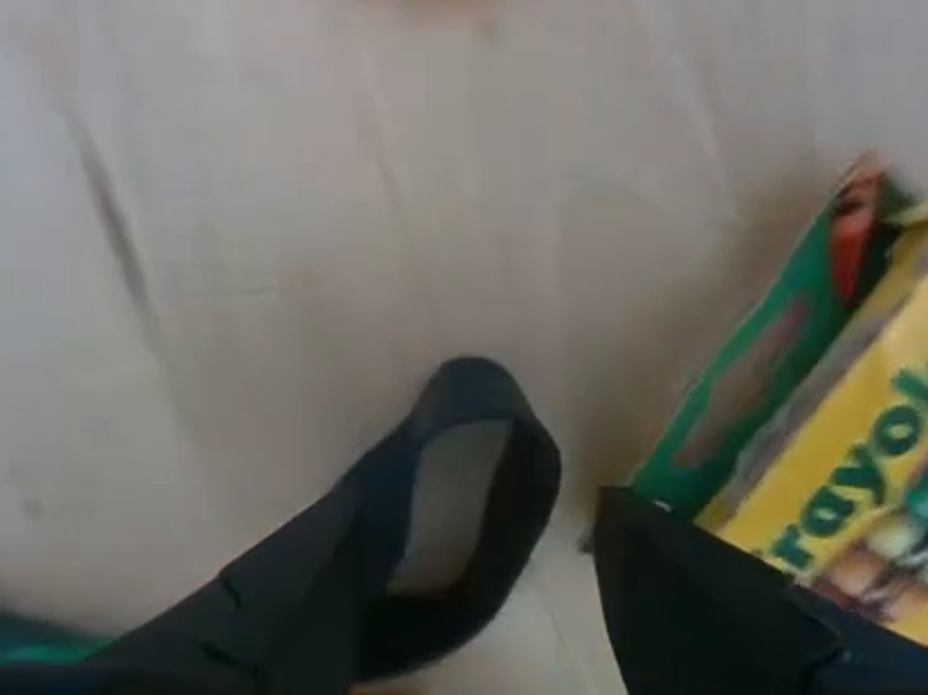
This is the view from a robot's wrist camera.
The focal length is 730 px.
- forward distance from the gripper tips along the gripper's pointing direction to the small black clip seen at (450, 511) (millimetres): 10
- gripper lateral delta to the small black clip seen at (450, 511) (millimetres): left 4
